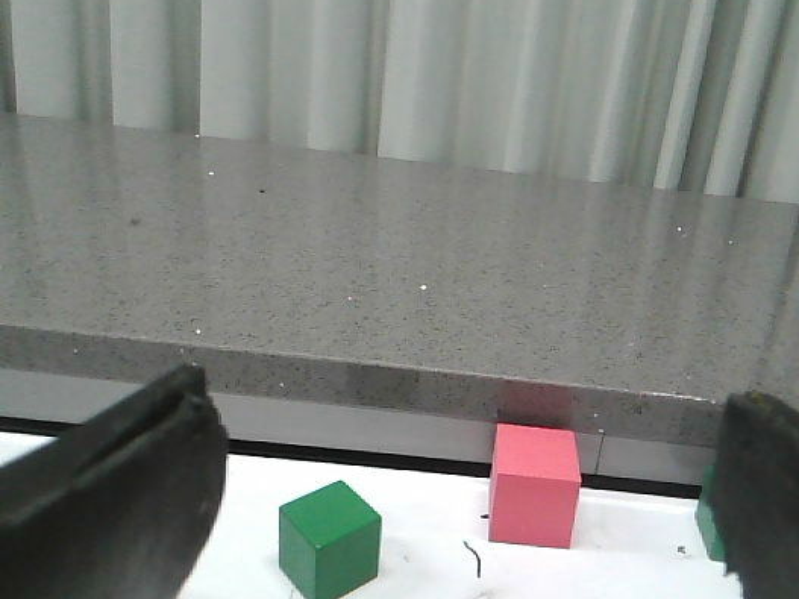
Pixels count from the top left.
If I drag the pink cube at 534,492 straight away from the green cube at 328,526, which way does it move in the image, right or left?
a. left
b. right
b
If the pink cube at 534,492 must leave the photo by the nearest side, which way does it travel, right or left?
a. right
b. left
a
